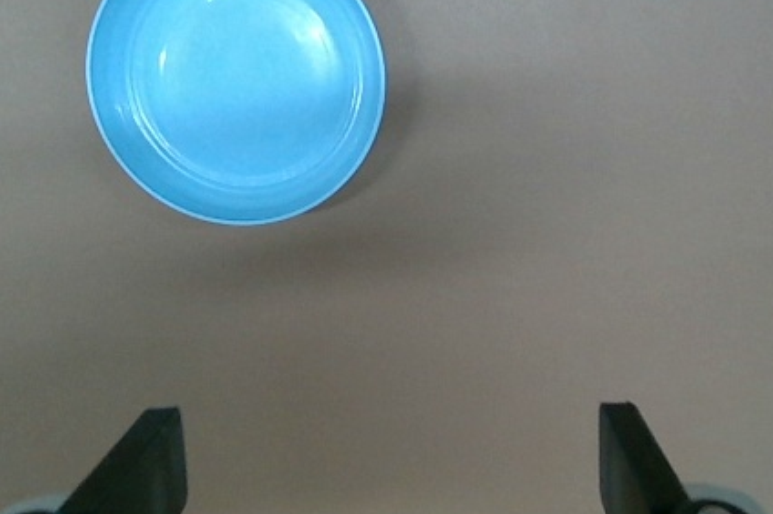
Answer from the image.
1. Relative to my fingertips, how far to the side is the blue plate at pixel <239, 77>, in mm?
Left: 123 mm.
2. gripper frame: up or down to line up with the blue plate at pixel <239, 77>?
Up.
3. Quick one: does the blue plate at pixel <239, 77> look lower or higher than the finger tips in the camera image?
Higher.
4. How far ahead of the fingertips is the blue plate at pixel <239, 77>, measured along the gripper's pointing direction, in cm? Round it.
33 cm.
